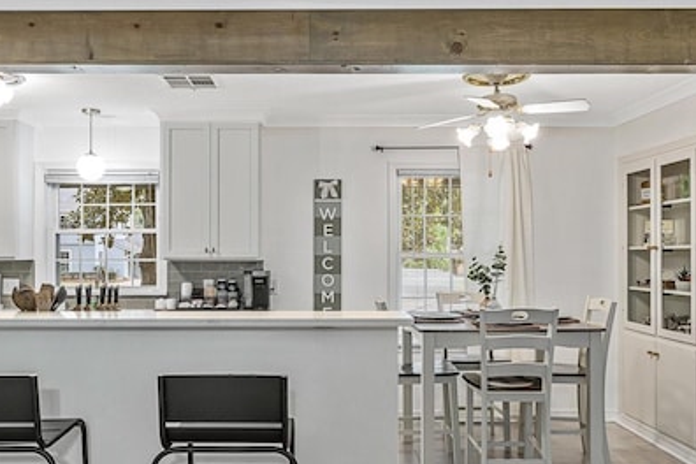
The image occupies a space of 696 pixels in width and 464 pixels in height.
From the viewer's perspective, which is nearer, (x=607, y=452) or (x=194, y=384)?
(x=194, y=384)

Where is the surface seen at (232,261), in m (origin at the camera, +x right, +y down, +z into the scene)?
(-0.92, 0.23, 6.42)

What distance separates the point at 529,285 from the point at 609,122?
145 centimetres

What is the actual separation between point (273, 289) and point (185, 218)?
2.95 ft

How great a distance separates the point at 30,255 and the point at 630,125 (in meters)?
4.85

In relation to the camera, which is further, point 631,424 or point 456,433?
point 631,424

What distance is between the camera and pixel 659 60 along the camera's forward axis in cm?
331

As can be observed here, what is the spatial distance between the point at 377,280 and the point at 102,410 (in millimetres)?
3559

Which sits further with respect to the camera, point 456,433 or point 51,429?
point 456,433

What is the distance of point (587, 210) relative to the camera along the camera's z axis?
6.61m

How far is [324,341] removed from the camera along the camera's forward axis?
331cm

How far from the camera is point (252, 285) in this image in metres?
6.32

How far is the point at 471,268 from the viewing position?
21.1 ft

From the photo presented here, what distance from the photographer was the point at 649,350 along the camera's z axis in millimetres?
5843

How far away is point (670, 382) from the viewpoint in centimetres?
550

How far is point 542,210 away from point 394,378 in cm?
365

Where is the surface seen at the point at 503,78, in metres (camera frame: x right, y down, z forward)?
(0.92, -0.91, 4.85)

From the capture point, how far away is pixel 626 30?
333cm

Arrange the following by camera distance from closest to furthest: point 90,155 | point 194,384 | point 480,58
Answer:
point 194,384
point 480,58
point 90,155

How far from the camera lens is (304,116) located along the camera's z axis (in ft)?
21.1

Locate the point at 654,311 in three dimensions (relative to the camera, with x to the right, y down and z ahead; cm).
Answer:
(216, 57, 577)

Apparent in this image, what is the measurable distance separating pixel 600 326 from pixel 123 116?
3929mm

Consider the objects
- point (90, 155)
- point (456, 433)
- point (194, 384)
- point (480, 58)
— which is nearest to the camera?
point (194, 384)
